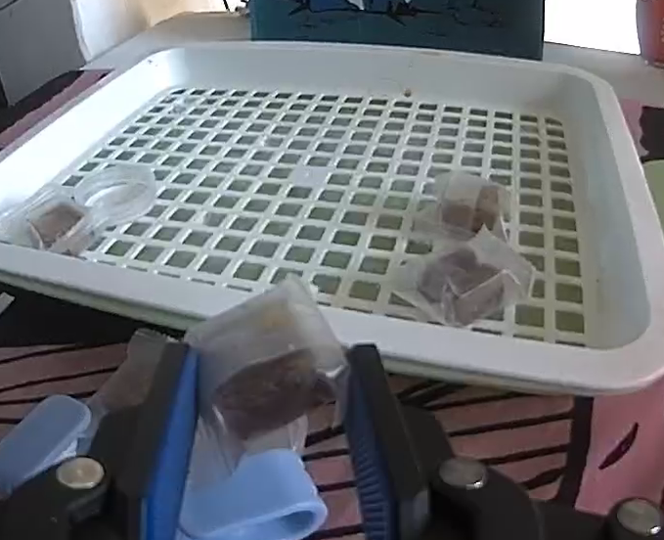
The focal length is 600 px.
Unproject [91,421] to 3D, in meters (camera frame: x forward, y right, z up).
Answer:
(0.170, -0.073, -0.048)

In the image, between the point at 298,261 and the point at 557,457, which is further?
the point at 298,261

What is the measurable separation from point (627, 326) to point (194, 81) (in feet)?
1.088

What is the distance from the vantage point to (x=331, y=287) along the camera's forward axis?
0.233 m

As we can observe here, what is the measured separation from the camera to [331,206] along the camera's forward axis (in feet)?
0.905

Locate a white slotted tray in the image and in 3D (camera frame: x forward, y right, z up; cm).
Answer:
[631, 326], at (18.6, 10.2, -2.1)

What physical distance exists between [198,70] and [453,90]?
180 mm

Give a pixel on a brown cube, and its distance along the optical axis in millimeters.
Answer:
(63, 217), 244 millimeters

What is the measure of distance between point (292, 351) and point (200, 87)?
32.9 centimetres

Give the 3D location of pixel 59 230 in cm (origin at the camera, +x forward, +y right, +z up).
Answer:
(23.9, -11.7, 1.5)

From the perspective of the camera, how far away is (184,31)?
556mm

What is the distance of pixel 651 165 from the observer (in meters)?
0.312

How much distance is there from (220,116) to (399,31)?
7.67 inches

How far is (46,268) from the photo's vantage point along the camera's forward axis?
20.3cm

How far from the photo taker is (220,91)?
39.6 centimetres

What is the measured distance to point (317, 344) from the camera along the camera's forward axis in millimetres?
119

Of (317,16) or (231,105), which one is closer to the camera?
(231,105)

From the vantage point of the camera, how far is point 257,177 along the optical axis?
0.301 metres
